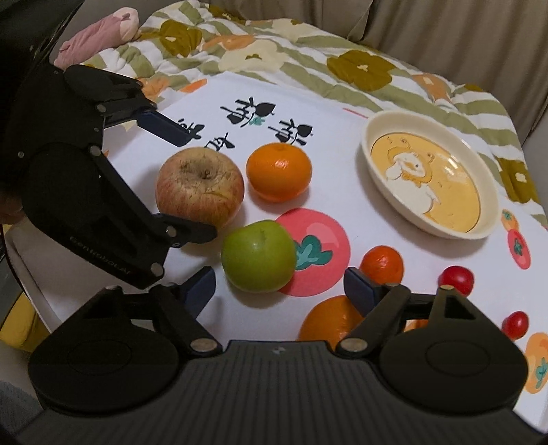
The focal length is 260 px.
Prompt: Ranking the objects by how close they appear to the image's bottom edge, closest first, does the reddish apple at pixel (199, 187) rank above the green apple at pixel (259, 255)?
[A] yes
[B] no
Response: B

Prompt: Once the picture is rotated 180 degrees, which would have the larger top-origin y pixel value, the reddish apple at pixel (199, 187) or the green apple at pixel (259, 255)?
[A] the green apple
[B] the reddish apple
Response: B

